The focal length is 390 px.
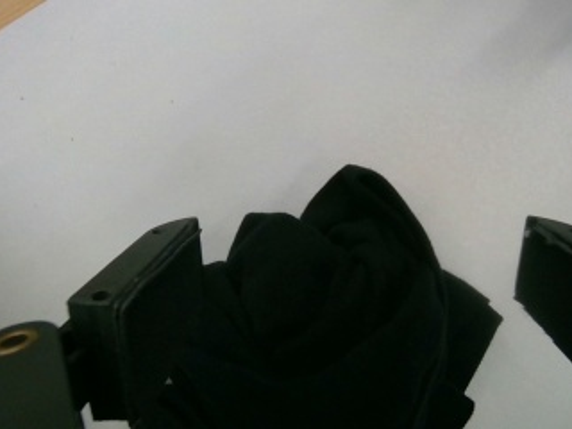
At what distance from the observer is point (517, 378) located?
19.4 centimetres

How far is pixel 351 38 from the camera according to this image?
292mm

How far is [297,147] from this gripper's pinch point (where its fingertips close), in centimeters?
15.7

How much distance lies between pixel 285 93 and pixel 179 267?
0.220m

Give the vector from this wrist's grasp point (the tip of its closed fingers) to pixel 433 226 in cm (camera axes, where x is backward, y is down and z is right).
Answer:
(-11.7, 0.0, 7.1)

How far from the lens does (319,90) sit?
0.906 feet

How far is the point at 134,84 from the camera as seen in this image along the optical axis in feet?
0.966

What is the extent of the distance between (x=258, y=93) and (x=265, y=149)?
4.7cm

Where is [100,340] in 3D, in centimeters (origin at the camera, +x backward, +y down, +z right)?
(-6.3, 2.0, -2.9)

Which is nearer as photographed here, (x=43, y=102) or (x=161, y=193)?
(x=161, y=193)

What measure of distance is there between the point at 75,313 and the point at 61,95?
0.287m

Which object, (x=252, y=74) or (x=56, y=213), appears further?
(x=252, y=74)

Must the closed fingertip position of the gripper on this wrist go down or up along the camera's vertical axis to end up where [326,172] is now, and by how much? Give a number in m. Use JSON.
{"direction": "up", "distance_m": 0.035}

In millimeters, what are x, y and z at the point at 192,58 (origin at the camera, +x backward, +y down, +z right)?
(-299, -118, -70)

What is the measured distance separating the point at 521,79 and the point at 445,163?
9.2cm

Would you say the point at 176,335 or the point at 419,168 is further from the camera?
the point at 419,168

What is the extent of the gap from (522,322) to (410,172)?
10.9 centimetres

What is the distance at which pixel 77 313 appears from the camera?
63 mm

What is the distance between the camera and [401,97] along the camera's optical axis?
267 mm

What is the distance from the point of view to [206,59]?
29.7 cm

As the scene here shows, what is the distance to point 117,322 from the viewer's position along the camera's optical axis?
2.45 inches

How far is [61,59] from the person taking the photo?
310 mm

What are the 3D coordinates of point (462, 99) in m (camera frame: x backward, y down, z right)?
(-0.261, -0.081, 0.123)

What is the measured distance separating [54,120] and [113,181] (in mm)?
72

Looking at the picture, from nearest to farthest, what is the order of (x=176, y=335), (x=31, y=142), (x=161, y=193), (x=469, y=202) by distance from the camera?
(x=176, y=335), (x=469, y=202), (x=161, y=193), (x=31, y=142)

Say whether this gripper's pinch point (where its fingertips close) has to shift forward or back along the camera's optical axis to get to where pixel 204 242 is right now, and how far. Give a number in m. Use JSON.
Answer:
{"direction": "forward", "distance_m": 0.130}

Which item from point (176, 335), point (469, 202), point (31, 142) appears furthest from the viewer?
point (31, 142)
